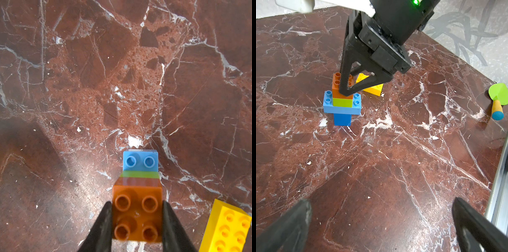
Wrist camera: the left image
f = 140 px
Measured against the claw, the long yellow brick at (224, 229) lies right.
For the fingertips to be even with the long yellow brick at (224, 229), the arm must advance 3 cm.
